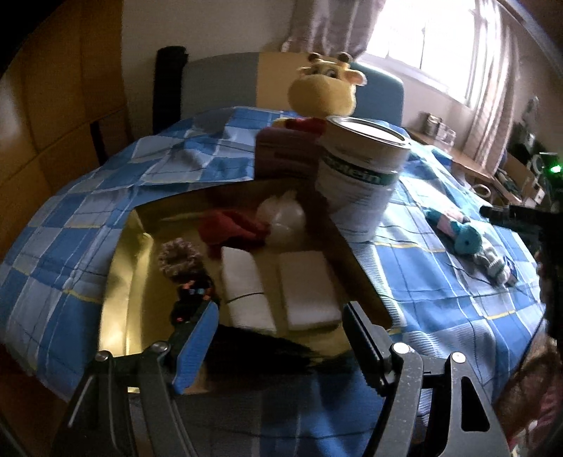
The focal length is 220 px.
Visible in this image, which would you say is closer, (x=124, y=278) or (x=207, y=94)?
(x=124, y=278)

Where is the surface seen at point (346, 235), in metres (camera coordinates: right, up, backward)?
(0.100, 0.016, -0.315)

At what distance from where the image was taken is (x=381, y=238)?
0.337 meters

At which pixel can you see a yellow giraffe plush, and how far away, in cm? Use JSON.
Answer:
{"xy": [326, 90], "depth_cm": 25.2}

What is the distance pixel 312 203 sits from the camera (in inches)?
11.66

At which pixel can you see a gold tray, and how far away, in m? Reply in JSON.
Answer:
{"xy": [123, 267], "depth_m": 0.233}

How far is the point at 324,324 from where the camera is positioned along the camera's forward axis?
211 millimetres

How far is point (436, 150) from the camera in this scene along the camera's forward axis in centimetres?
81.0

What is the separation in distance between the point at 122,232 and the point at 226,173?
26.7 cm

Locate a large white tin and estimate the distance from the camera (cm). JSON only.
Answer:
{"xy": [362, 175], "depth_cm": 24.6}

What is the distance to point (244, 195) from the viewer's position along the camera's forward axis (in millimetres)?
338

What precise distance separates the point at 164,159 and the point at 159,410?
2.073ft

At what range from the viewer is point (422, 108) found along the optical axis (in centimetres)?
101.7

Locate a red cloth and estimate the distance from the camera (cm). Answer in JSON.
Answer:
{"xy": [230, 230], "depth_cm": 27.4}

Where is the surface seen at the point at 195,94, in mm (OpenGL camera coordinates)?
(-397, 712, -778)

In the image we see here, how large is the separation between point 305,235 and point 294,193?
0.065 metres

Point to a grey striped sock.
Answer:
(495,265)

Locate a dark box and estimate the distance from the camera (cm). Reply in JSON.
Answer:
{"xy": [285, 154], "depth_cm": 32.0}

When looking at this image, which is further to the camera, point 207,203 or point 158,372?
point 207,203

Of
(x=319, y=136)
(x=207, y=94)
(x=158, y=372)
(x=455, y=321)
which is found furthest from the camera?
(x=207, y=94)

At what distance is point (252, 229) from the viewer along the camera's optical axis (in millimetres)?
286

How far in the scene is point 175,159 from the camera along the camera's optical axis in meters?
0.507

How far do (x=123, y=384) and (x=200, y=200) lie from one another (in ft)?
1.001
